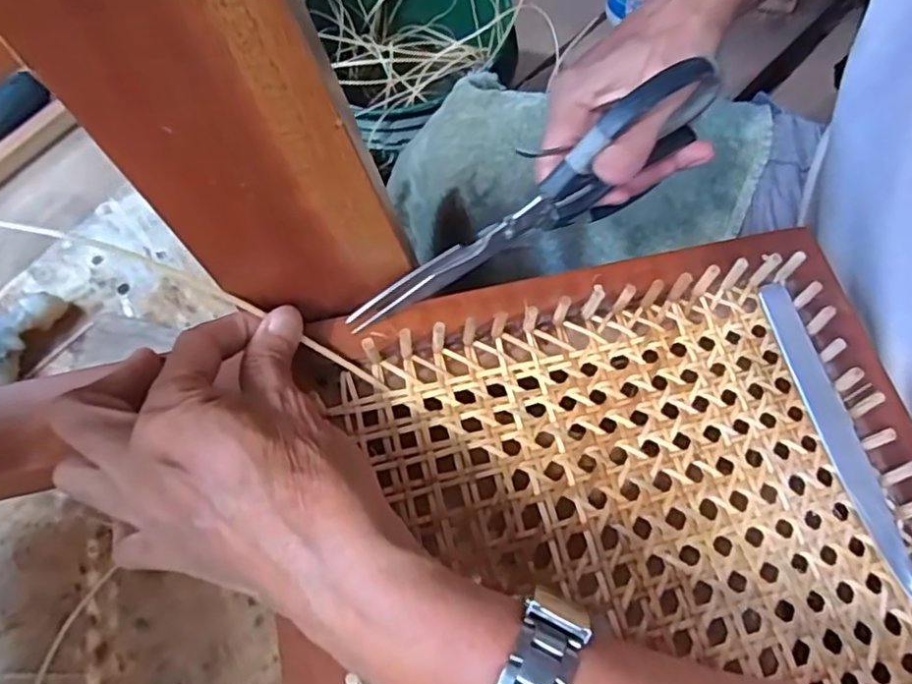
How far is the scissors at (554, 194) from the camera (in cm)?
31.1
